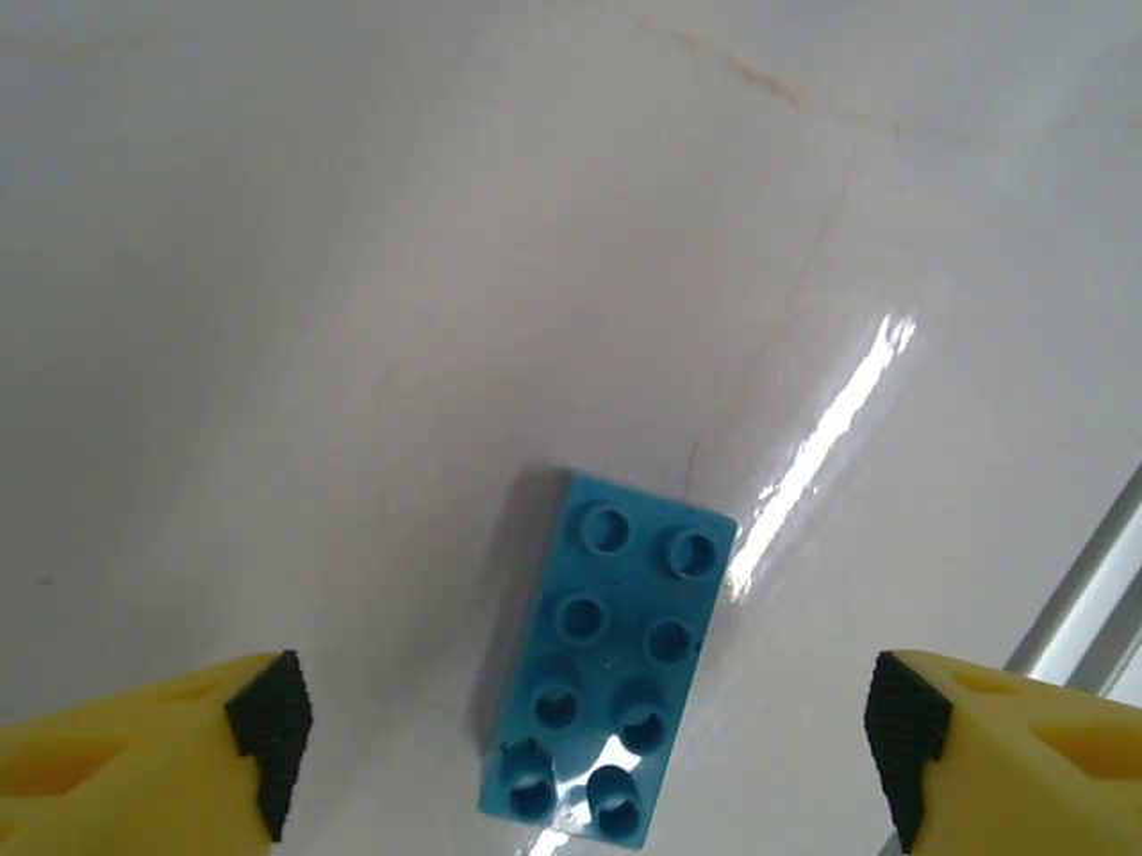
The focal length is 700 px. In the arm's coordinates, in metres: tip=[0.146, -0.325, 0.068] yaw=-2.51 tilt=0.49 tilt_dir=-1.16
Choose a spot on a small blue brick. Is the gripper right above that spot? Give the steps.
Small blue brick: pixel (636, 560)
Going straight down, the gripper lands at: (563, 630)
Error right in the image ≈ 0.013 m
Error up in the image ≈ 0.011 m
Image right, in the arm's axes = (cos(yaw), sin(yaw)) = (cos(-2.51), sin(-2.51)) = (-0.807, -0.590)
Image up, in the arm's axes = (-sin(yaw), cos(yaw)) = (0.590, -0.807)
Move = error right × image right + error up × image up = 0.013 × (-0.807, -0.590) + 0.011 × (0.590, -0.807) = (-0.004, -0.017) m
New position = tip + move = (0.146, -0.325) + (-0.004, -0.017) = (0.142, -0.342) m
Length of the move = √((-0.004)² + (-0.017)²) = 0.017 m
Lined up (within 0.02 m)? 0.017 < 0.02, so yes
